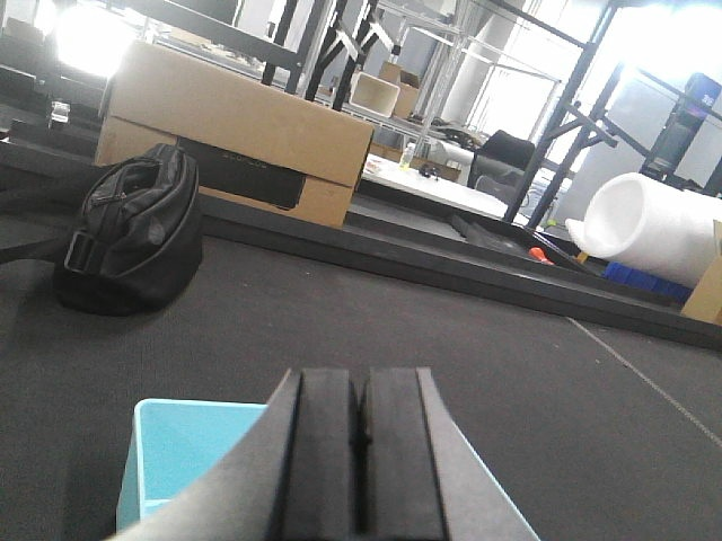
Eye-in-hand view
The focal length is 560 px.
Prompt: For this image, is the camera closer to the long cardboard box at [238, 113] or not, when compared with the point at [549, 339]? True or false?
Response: true

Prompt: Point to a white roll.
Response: [649, 225]

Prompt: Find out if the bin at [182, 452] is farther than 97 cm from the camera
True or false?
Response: false

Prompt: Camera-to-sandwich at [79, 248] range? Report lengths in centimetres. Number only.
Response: not found

